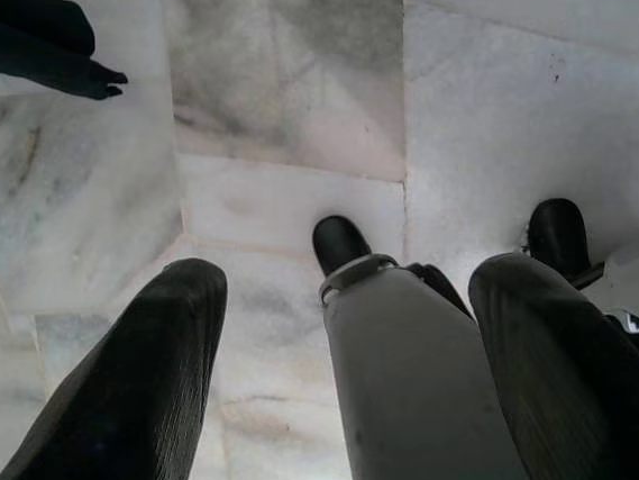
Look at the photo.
Question: Has point <239, 433> got more than 90 centimetres of space between it and the camera?
Answer: No

Question: Has point <216, 215> got more than 100 centimetres of space between it and the camera?
Answer: No

Question: Has point <79, 201> got more than 45 centimetres of space between it and the camera?
Answer: Yes

Question: Has point <136, 257> got more than 36 centimetres of space between it and the camera?
Answer: Yes

